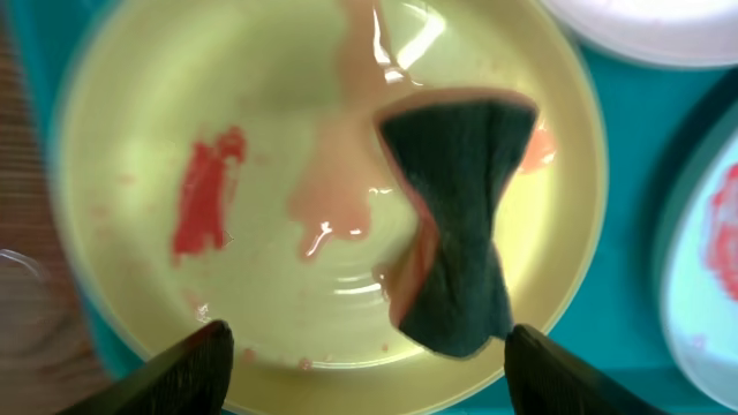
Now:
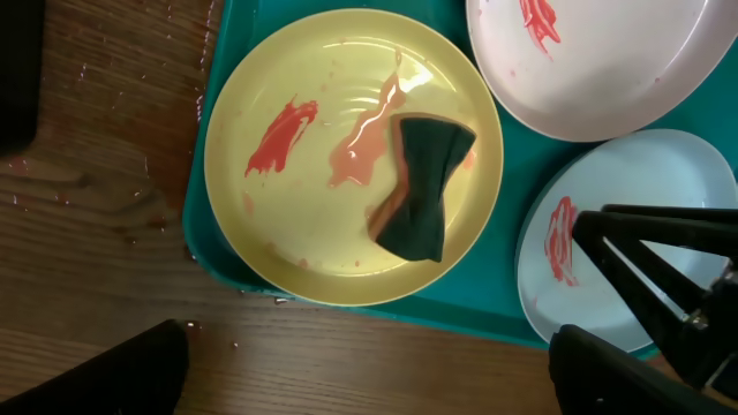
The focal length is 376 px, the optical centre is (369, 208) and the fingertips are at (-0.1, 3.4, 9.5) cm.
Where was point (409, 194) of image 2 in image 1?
[440, 242]
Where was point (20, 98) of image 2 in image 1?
out of view
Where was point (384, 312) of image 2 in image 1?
[447, 412]
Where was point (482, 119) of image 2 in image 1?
[541, 69]
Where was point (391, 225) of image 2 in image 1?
[421, 299]
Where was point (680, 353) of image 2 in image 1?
out of view
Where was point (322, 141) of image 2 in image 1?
[269, 186]
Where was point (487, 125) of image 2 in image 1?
[556, 79]
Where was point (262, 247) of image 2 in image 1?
[238, 357]
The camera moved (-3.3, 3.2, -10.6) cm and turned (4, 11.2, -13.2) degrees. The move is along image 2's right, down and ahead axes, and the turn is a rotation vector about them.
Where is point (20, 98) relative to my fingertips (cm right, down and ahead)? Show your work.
Match in image 1: out of view, so can't triangulate
Estimated depth: about 20.5 cm
Right of the camera: about -19.3 cm
Down from the camera: about -6.1 cm
From the fingertips = (right, down, depth) - fingertips = (-19.3, -6.1, 20.5) - (-0.1, 3.4, 9.5) = (-19.2, -9.5, 11.0) cm
Between the fingers? no
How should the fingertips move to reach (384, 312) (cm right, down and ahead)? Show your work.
Match in image 1: (447, 412)
Lens distortion: small
Corrected for the turn = (447, 412) rotated by (-4, -11.2, 13.2) degrees = (322, 450)
Shift in y = 450 - 312 = 138 px
Pixels from centre = 450 - 208 = 242 px
Depth = (focal length * move down - pixels from centre * move ahead) / shift = (376 * 3.2 - 242 * (-10.6)) / 138 = (1203.2 - (-2565.2)) / 138 = 3768.4 / 138 = 27.3 cm
Right of the camera = (x - centre x) * depth / focal length = (384 - 369) * 27.3 / 376 = 1.1 cm
Down from the camera = (y - centre y) * depth / focal length = (312 - 208) * 27.3 / 376 = 7.6 cm
From the fingertips = (right, down, depth) - fingertips = (1.1, 7.6, 27.3) - (-0.1, 3.4, 9.5) = (1.2, 4.2, 17.8) cm
Between the fingers? no
